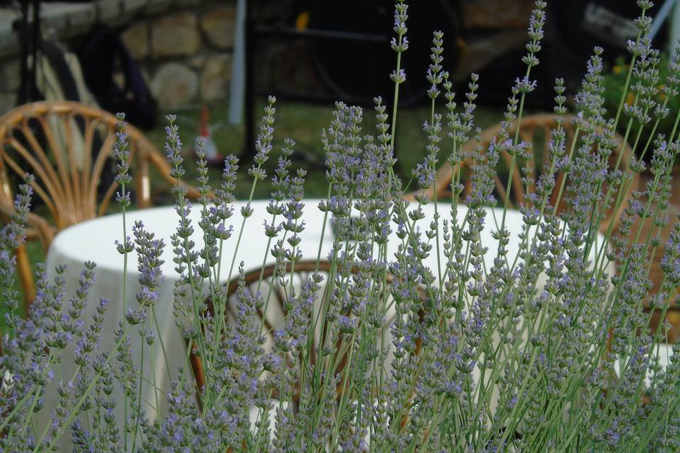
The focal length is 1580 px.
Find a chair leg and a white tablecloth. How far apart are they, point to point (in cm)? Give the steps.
Chair leg: pixel (25, 277), depth ≈ 379.9 cm
White tablecloth: pixel (248, 253), depth ≈ 349.6 cm
Gap across the image ≈ 55.8 cm
Depth gap = 379.9 − 349.6 = 30.3 cm
Distance = √(gap across the image² + depth gap²) = √(55.8² + 30.3²) = 63.5 cm
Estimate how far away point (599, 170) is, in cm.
258.8
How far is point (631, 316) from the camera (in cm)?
256.7
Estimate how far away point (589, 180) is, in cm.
257.5
